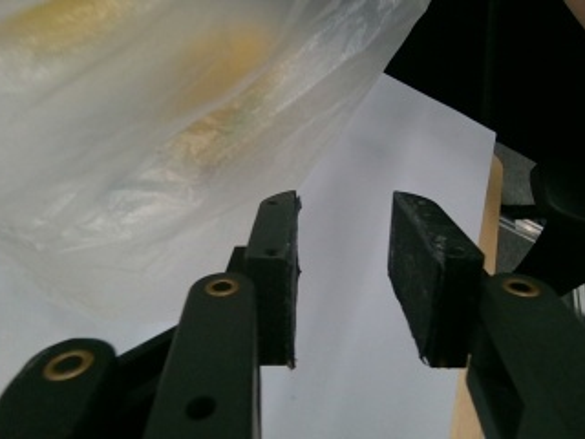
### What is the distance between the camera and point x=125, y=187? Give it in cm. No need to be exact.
I'd estimate 31cm.

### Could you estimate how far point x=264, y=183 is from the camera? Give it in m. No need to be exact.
Maybe 0.35m.

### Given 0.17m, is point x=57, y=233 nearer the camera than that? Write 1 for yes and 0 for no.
0

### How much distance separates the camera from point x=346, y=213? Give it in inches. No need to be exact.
Somewhere near 14in.

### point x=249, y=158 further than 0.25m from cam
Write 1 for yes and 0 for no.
1

